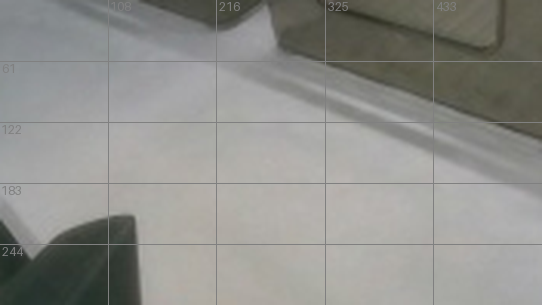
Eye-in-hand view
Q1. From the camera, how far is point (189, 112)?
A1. 11.5 inches

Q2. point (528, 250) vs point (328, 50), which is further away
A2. point (328, 50)

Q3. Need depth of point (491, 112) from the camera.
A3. 9.7 inches

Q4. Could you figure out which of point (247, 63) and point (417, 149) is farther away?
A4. point (247, 63)

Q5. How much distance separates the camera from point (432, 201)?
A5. 8.9 inches

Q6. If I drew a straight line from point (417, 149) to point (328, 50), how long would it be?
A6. 2.7 inches

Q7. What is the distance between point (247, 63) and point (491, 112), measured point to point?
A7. 4.6 inches

